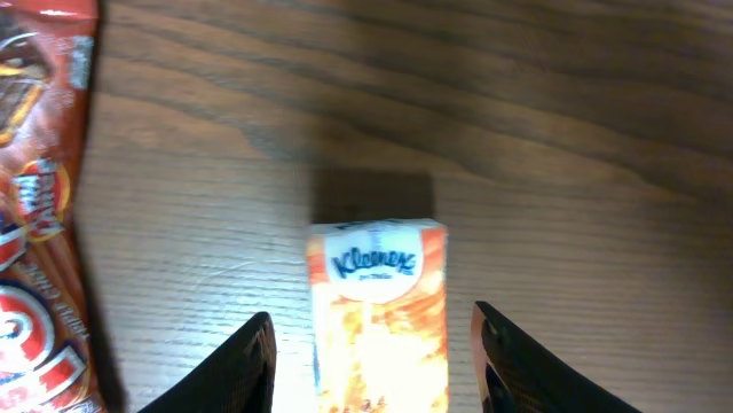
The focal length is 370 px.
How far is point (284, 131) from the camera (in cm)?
15.6
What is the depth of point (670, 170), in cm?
17.3
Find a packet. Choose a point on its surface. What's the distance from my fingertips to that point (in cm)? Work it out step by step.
Where the fingertips would meet: at (362, 341), depth ≈ 9.5 cm
Packet: at (375, 258), depth ≈ 12.3 cm
Ahead = object depth - fingertip depth = 12.3 - 9.5 = 2.8 cm
Right of the fingertips ≈ 0.4 cm
Down from the fingertips ≈ -1.7 cm
Distance = √(ahead² + right² + down²) = √(2.8² + 0.4² + (-1.7)²) = 3.3 cm
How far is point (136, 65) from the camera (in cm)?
14.8
